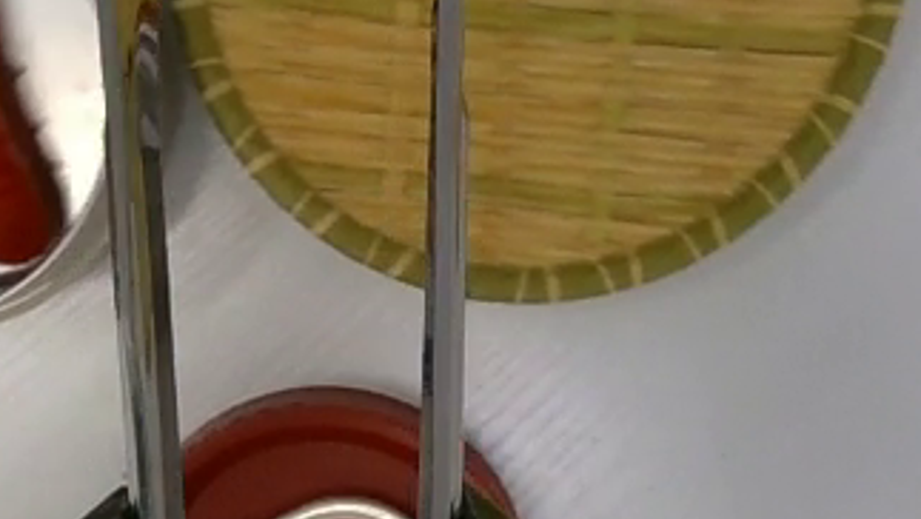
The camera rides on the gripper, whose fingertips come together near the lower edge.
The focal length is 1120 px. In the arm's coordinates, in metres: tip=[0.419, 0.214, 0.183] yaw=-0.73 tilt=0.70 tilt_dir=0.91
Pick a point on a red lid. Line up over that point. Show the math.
Red lid: pixel (300, 483)
Spot straight below the gripper: (333, 321)
Error right in the image: about -0.007 m
Error up in the image: about -0.044 m
Image right, in the arm's axes = (cos(yaw), sin(yaw)) = (cos(-0.73), sin(-0.73)) = (0.745, -0.667)
Image up, in the arm's axes = (-sin(yaw), cos(yaw)) = (0.667, 0.745)
Move = error right * image right + error up * image up = -0.007 * (0.745, -0.667) + (-0.044) * (0.667, 0.745) = (-0.035, -0.028) m
New position = tip + move = (0.419, 0.214) + (-0.035, -0.028) = (0.384, 0.186) m
Distance to move = sqrt((-0.035)^2 + (-0.028)^2) = 0.045 m
Lined up already (within 0.02 m)? 0.045 >= 0.02, so no
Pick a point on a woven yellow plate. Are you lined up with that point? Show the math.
Woven yellow plate: pixel (668, 67)
Spot straight below the gripper: (333, 321)
Error right in the image: about 0.085 m
Error up in the image: about 0.069 m
Image right, in the arm's axes = (cos(yaw), sin(yaw)) = (cos(-0.73), sin(-0.73)) = (0.745, -0.667)
Image up, in the arm's axes = (-sin(yaw), cos(yaw)) = (0.667, 0.745)
Move = error right * image right + error up * image up = 0.085 * (0.745, -0.667) + 0.069 * (0.667, 0.745) = (0.109, -0.005) m
New position = tip + move = (0.419, 0.214) + (0.109, -0.005) = (0.528, 0.209) m
Distance to move = sqrt(0.109^2 + (-0.005)^2) = 0.109 m
Lined up (within 0.02 m)? 0.109 >= 0.02, so no
